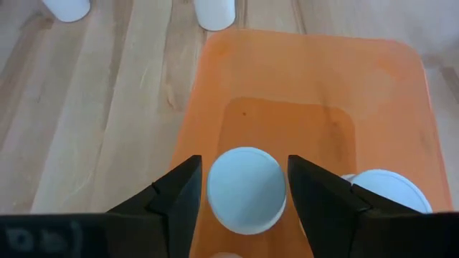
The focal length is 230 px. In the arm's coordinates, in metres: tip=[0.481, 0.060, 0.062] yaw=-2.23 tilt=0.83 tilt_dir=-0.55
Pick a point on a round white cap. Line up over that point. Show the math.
Round white cap: pixel (246, 179)
Spot straight below the gripper: (250, 168)
Error right in the image ~ -0.002 m
Error up in the image ~ -0.005 m
Image right, in the arm's axes = (cos(yaw), sin(yaw)) = (cos(-2.23), sin(-2.23)) = (-0.612, -0.790)
Image up, in the arm's axes = (-sin(yaw), cos(yaw)) = (0.790, -0.612)
Move = error right * image right + error up * image up = -0.002 * (-0.612, -0.790) + (-0.005) * (0.790, -0.612) = (-0.003, 0.005) m
New position = tip + move = (0.481, 0.060) + (-0.003, 0.005) = (0.478, 0.065) m
Length of the move = sqrt((-0.003)**2 + 0.005**2) = 0.006 m
Lined up to begin with (within 0.02 m)? 0.006 < 0.02, so yes
